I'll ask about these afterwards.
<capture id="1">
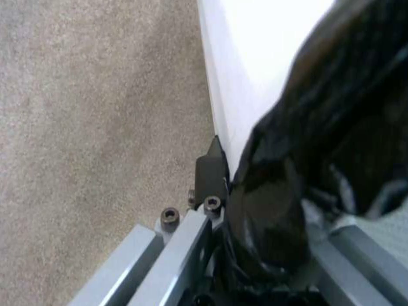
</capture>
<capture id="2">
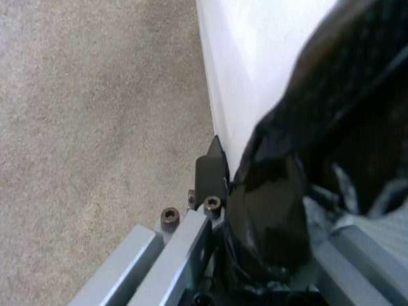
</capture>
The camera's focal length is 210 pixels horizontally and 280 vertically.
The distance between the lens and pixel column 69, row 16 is 26.0 cm.
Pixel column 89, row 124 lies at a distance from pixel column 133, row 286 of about 24.8 cm.
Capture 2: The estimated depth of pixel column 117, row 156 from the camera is 29.2 cm.
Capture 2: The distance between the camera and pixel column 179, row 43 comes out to 30.8 cm.
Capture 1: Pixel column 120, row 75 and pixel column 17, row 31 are 11.5 cm apart.
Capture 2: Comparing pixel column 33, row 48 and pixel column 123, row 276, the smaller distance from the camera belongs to pixel column 123, row 276.
